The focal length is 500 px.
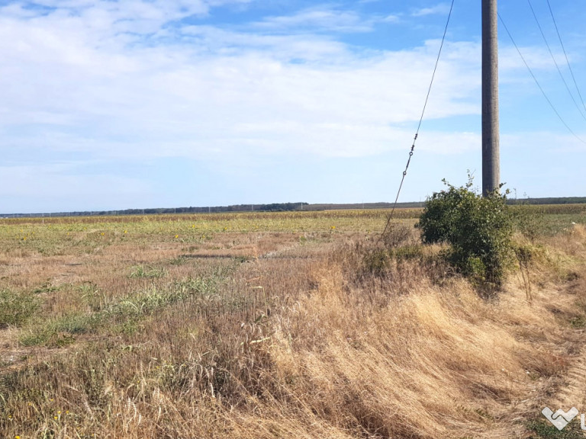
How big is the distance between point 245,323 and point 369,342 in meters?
1.60

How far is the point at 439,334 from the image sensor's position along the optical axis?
663 centimetres

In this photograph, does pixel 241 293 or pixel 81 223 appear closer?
pixel 241 293

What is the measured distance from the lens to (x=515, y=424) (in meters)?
4.76

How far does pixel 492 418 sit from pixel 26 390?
15.8ft

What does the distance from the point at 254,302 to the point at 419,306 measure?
8.62ft

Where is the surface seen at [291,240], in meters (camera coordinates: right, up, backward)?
(-0.06, -1.32, -31.09)

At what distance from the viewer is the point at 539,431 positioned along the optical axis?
459 centimetres

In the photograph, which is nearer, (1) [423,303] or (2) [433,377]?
(2) [433,377]

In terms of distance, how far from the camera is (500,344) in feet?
22.1

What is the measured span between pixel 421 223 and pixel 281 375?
9.60 metres

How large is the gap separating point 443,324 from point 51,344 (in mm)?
6057

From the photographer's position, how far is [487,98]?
13080 mm

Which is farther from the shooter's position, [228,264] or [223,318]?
[228,264]

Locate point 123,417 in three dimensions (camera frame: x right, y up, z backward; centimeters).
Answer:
(-146, -171, -434)

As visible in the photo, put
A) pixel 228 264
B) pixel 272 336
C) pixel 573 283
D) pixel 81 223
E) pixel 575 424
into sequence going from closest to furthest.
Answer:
pixel 575 424 < pixel 272 336 < pixel 573 283 < pixel 228 264 < pixel 81 223

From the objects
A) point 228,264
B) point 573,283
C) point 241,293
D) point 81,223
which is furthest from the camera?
point 81,223

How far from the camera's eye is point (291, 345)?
5651 mm

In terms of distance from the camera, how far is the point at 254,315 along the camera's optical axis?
698 cm

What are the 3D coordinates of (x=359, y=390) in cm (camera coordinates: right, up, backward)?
(65, -167, -484)

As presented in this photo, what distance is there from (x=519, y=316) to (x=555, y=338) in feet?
2.85

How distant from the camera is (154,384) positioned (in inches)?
197

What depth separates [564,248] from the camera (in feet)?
55.9
